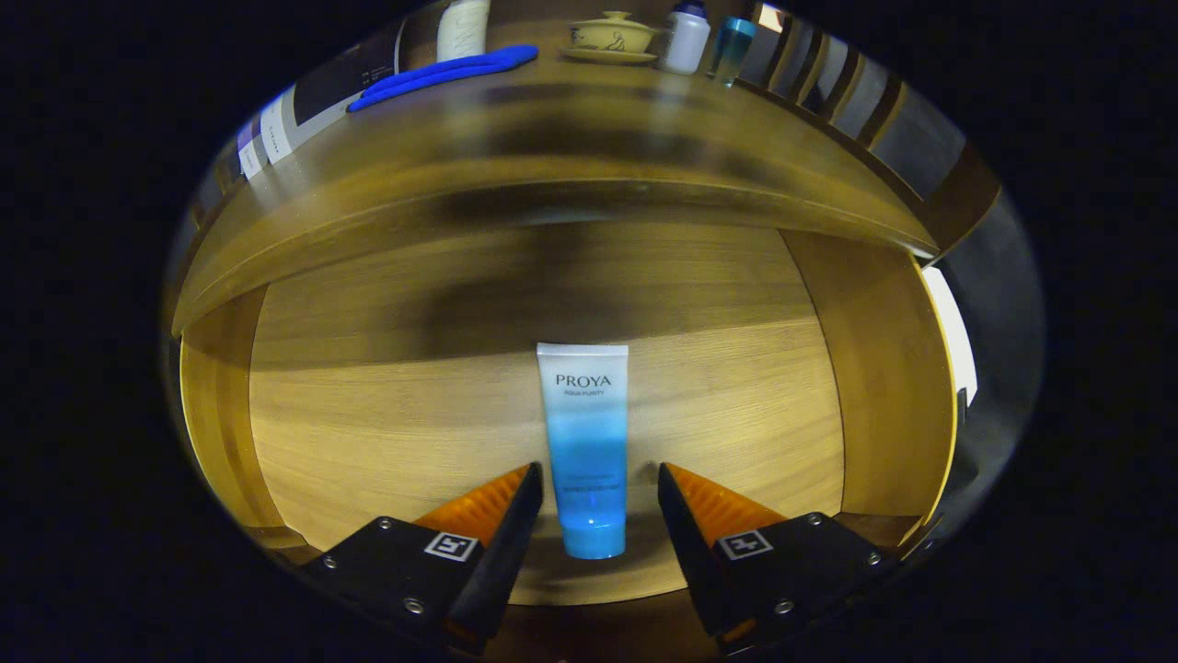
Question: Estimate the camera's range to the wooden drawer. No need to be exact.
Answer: 135mm

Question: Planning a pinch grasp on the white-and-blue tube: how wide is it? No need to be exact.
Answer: 37mm

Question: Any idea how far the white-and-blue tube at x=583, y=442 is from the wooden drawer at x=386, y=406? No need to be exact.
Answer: 112mm

